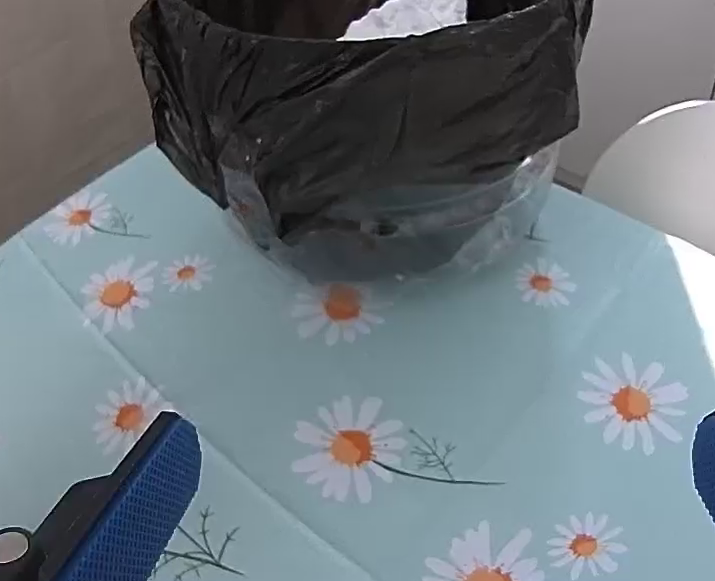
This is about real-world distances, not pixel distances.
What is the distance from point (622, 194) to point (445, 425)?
0.890ft

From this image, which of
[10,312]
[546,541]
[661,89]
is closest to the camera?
[546,541]

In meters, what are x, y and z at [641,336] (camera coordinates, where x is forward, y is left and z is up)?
(0.349, -0.173, -0.030)

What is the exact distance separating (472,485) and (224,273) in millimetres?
217

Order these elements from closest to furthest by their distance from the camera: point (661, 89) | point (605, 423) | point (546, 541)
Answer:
point (546, 541)
point (605, 423)
point (661, 89)

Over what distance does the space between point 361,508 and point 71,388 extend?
198mm

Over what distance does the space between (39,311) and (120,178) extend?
15.1 centimetres

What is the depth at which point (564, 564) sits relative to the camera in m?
0.264

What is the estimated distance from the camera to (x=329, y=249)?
329 millimetres

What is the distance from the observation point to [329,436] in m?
0.325

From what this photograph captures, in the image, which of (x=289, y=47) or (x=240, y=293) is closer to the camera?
(x=289, y=47)

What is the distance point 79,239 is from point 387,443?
0.967 feet

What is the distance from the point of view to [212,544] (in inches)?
11.30

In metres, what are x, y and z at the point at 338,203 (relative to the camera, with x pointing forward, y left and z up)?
(0.288, 0.009, 0.041)

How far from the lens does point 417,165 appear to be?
275 millimetres

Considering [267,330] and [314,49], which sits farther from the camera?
[267,330]

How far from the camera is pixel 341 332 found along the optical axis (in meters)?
0.374

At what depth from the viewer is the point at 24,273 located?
43.1 cm

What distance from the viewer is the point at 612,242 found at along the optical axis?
1.334 ft

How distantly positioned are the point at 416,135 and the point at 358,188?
37 mm

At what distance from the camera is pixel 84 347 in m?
0.379

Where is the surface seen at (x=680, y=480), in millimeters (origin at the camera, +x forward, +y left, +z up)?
(282, -167, -104)

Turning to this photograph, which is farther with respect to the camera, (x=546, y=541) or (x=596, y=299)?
(x=596, y=299)
